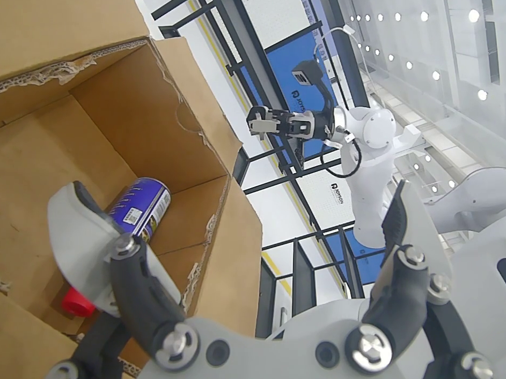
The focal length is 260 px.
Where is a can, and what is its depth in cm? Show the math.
Position in the image: (140, 209)
Edges: (122, 195), (162, 216)
Apparent size = sqrt((162 - 122)**2 + (216 - 195)**2) = 45 px
Physical size ~ 6.0 cm
Depth = focal length * physical size / apparent size = 260 * 6.0 / 45 = 34.7 cm
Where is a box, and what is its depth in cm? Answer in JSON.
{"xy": [46, 31], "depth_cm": 17.4}
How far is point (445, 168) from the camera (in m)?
5.088
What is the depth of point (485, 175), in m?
0.518
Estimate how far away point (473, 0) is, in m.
3.806
